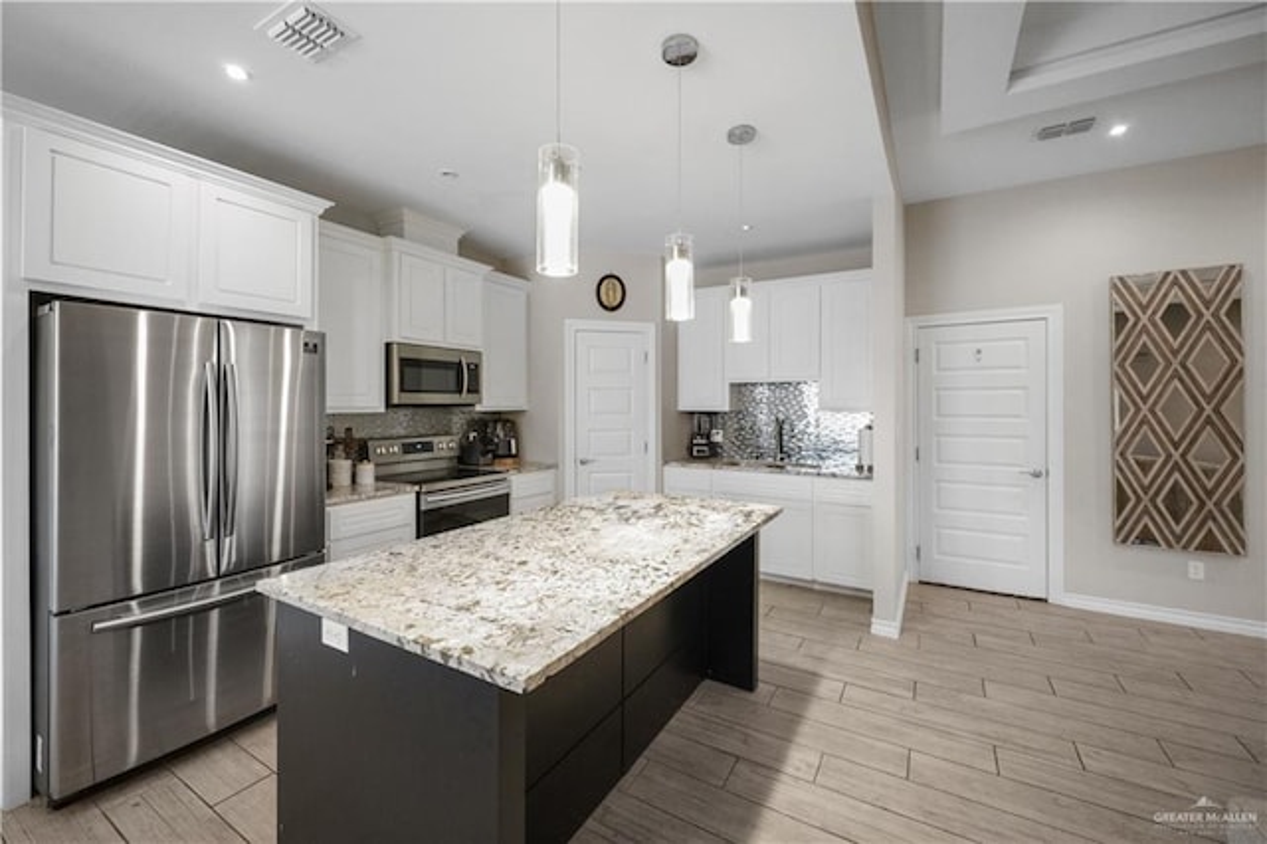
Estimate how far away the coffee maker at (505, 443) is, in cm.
456.6
